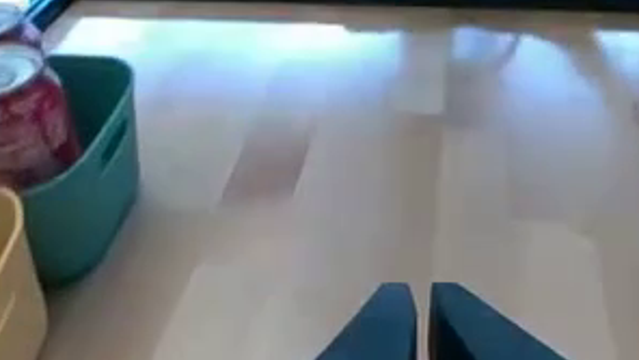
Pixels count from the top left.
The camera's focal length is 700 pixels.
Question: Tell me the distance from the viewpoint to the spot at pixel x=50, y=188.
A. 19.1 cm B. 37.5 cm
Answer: B. 37.5 cm

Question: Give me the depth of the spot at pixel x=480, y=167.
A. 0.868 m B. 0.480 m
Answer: B. 0.480 m

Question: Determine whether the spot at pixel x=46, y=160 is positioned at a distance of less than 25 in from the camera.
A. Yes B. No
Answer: A. Yes

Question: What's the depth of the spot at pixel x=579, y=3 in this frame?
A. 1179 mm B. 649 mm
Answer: B. 649 mm

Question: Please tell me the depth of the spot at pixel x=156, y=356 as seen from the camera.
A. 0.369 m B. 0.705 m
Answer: A. 0.369 m

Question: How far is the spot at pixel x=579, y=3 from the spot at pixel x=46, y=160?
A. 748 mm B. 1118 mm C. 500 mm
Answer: C. 500 mm

